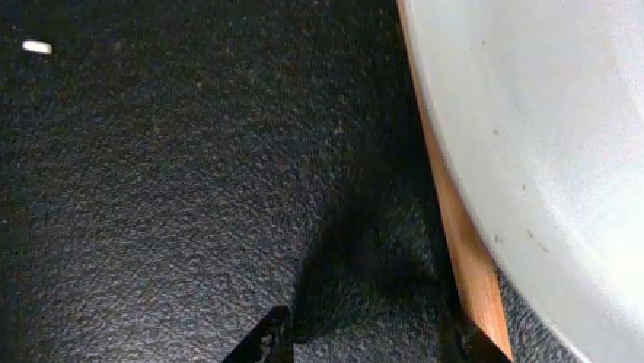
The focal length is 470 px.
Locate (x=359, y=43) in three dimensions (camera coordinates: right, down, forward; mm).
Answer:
(7, -27, 91)

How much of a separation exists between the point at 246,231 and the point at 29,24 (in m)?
0.061

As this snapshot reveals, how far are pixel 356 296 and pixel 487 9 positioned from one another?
0.204 feet

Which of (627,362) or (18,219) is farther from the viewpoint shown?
(18,219)

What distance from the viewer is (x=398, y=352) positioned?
10.1 cm

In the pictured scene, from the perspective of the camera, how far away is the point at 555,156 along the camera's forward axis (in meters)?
0.082

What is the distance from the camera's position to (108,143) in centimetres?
10.3

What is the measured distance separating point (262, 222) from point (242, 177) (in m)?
0.010

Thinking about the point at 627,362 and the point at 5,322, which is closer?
the point at 627,362

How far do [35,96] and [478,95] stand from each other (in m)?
0.090

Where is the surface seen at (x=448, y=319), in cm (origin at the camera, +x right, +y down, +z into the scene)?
(2.3, 2.5, 8.6)

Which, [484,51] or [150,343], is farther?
[150,343]

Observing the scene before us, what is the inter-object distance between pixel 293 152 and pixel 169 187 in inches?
1.08

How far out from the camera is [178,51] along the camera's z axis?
3.82 inches

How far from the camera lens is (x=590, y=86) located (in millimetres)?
79

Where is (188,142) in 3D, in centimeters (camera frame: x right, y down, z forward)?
(-2.7, -0.8, 10.0)

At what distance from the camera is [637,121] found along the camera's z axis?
0.261ft

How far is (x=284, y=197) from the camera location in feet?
0.325

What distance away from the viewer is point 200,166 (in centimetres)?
10.1

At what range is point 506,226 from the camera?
80 millimetres
